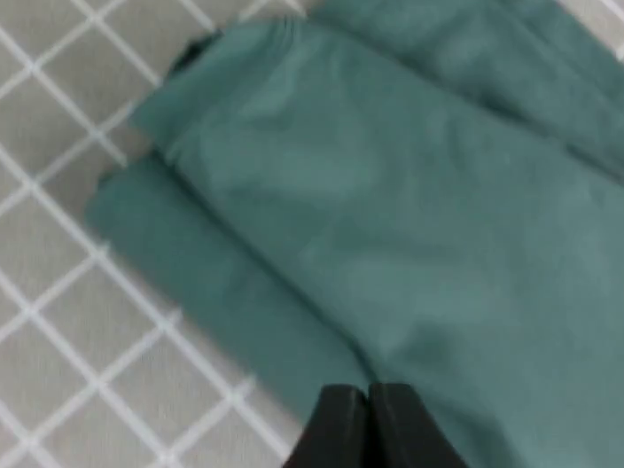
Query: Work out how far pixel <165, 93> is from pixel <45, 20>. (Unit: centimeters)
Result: 9.2 cm
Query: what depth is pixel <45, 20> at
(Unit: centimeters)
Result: 40.9 cm
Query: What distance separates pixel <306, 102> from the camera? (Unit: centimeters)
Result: 34.8 cm
